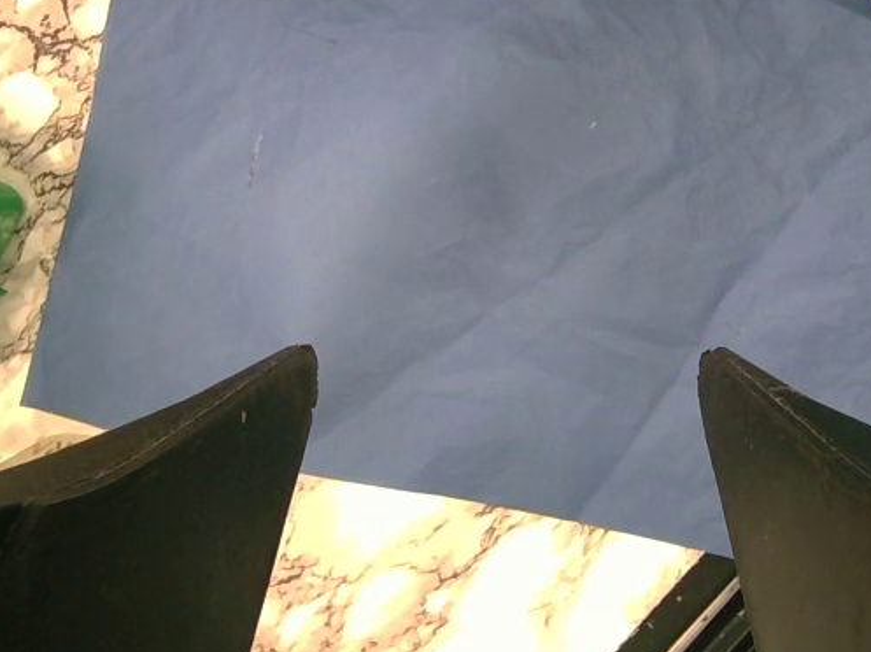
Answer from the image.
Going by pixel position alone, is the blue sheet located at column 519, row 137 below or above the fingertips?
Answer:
Above.
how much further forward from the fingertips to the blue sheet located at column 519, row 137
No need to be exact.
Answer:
15 cm.
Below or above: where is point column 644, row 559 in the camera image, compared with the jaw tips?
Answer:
Below.
